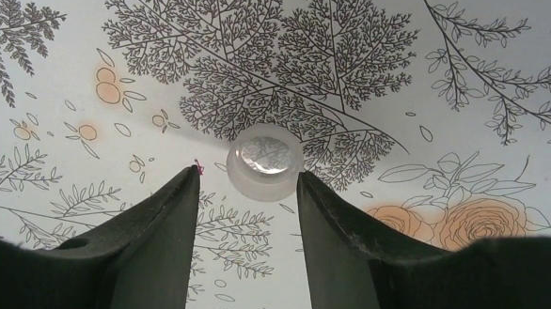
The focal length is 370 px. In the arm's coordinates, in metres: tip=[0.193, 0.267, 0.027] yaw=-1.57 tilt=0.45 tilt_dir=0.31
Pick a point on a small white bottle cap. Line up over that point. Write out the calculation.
Small white bottle cap: at (265, 161)
Spot straight below the gripper: (252, 159)
Error right in the picture ≈ 0.005 m
Error up in the picture ≈ 0.000 m
Picture right, in the arm's axes = (cos(yaw), sin(yaw)) = (cos(-1.57), sin(-1.57)) = (0.001, -1.000)
Picture up, in the arm's axes = (-sin(yaw), cos(yaw)) = (1.000, 0.001)
Move = error right × picture right + error up × picture up = 0.005 × (0.001, -1.000) + 0.000 × (1.000, 0.001) = (0.000, -0.005) m
New position = tip + move = (0.193, 0.267) + (0.000, -0.005) = (0.193, 0.262) m
Distance to move = √(0.000² + (-0.005)²) = 0.005 m
Lined up before moving (within 0.02 m)? 0.005 < 0.02, so yes
